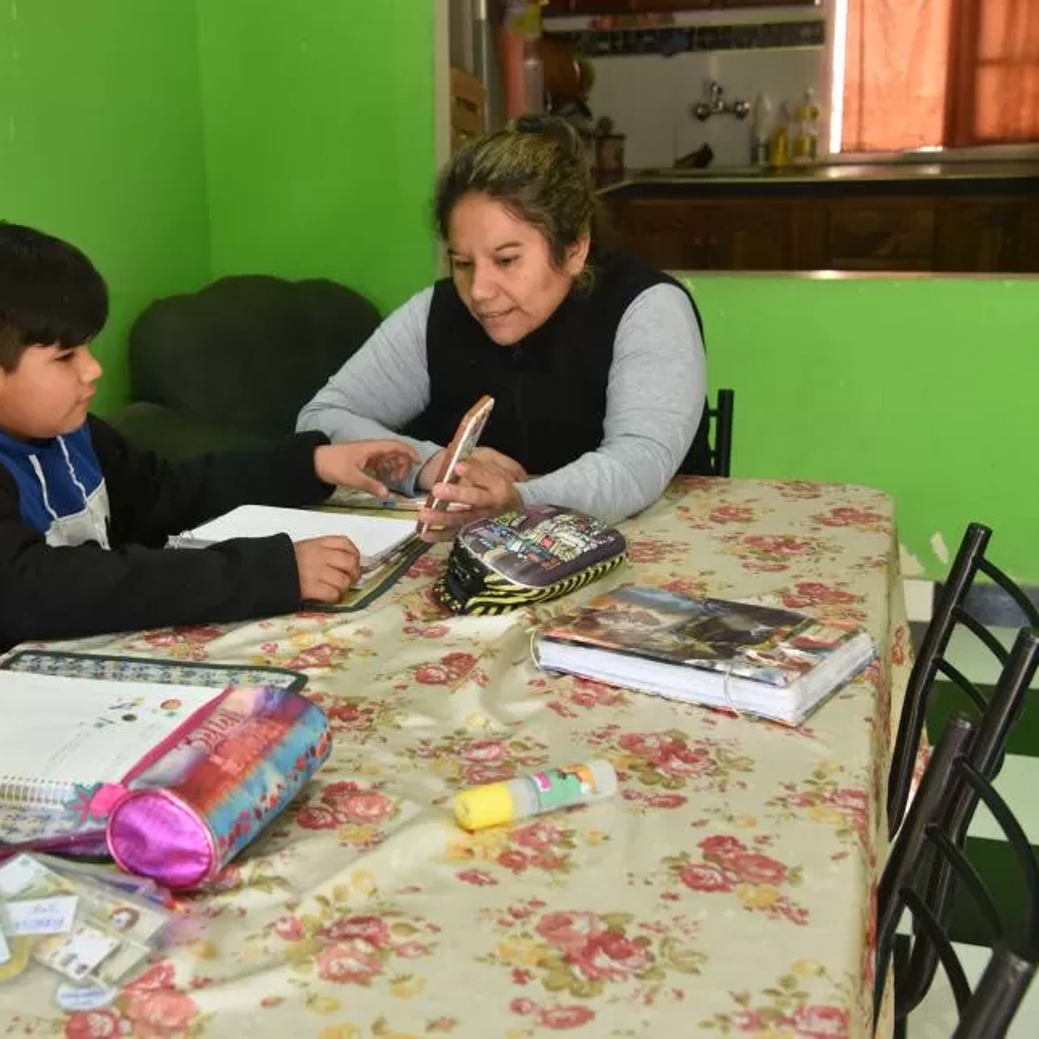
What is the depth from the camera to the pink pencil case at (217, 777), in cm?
106.1
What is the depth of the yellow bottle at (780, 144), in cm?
474.6
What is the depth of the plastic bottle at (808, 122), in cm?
474.2
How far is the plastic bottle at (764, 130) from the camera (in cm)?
478.9
